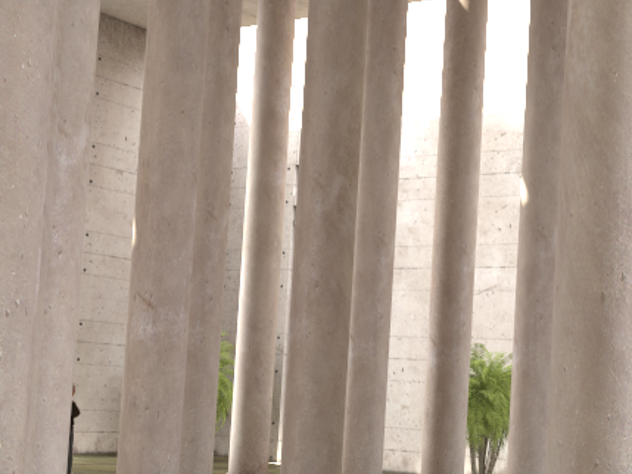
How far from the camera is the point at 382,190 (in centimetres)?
2296

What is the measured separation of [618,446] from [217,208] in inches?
527

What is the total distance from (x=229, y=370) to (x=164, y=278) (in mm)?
14724

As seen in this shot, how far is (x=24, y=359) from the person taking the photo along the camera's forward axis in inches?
328

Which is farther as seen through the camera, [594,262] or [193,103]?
[193,103]

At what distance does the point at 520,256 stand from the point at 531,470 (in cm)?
340

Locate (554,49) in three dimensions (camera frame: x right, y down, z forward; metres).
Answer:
(3.83, -3.01, 20.94)

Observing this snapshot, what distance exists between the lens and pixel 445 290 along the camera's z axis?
23.5 m

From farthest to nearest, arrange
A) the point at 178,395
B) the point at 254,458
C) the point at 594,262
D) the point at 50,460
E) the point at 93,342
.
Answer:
the point at 93,342, the point at 254,458, the point at 178,395, the point at 50,460, the point at 594,262

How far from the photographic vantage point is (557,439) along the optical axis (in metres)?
8.29

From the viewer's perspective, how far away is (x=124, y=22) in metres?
32.5

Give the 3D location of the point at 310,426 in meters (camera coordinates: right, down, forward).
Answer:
(-0.07, 2.42, 16.59)

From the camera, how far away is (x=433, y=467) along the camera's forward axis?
76.1 ft

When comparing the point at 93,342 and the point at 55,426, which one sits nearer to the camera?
the point at 55,426

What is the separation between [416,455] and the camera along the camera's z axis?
96.6 ft

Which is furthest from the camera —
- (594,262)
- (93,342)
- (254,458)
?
(93,342)

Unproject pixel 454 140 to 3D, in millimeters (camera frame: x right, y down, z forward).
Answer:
(2532, -1754, 23849)

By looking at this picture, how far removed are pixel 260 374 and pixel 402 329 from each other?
502cm

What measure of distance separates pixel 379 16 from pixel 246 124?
1098 cm

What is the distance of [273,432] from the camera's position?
32031mm

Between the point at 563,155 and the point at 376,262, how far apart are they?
1423 cm

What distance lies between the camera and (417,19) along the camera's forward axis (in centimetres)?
3128
